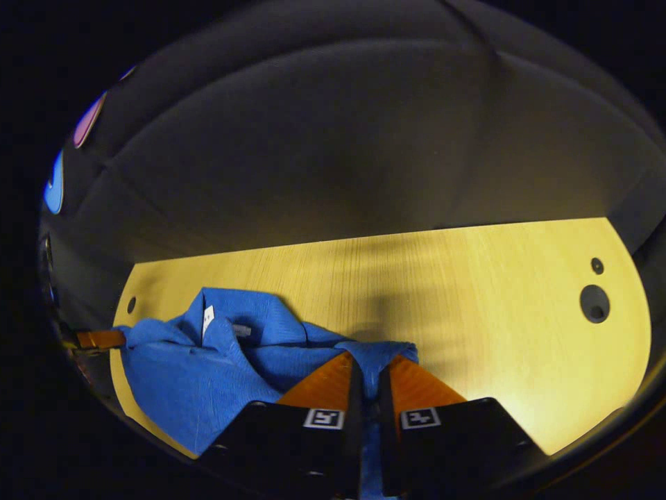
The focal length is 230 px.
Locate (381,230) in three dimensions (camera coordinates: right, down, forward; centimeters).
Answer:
(5.5, -2.6, 25.0)

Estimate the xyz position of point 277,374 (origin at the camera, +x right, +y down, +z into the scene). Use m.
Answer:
(-0.050, 0.117, 0.155)

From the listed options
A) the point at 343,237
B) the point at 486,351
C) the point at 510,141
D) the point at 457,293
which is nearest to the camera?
the point at 510,141

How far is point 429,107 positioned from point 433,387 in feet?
0.60

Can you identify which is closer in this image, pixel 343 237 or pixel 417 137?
pixel 417 137

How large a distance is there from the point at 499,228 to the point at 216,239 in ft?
1.24

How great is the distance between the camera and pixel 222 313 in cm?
23.8

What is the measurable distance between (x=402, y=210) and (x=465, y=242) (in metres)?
0.08

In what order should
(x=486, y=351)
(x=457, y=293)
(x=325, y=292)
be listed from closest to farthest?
1. (x=486, y=351)
2. (x=457, y=293)
3. (x=325, y=292)

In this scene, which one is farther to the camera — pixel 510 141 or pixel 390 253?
pixel 390 253

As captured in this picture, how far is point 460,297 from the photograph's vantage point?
0.17m

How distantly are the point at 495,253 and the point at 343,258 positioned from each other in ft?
0.55

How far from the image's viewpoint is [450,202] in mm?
195

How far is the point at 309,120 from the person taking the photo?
0.13 m

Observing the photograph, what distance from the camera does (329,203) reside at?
0.700ft

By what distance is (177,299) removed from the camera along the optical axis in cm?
30.4

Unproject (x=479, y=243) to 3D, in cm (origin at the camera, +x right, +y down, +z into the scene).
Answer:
(15.4, -0.9, 19.9)

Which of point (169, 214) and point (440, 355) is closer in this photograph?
point (440, 355)

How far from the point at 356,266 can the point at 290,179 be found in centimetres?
11.9

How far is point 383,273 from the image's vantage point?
0.21 m

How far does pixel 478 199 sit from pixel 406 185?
0.267ft

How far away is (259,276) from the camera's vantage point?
0.27m

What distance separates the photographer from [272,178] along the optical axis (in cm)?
18.4
